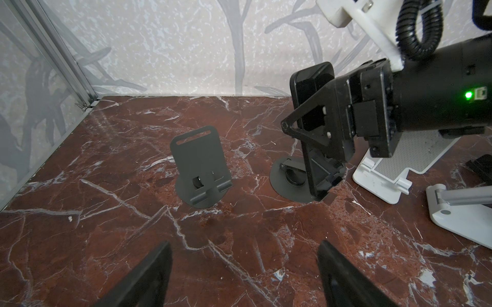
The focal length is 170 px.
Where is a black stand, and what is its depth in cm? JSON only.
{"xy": [204, 181], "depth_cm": 22.2}
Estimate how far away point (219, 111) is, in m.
0.393
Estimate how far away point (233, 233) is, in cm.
22.4
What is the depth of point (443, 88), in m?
0.110
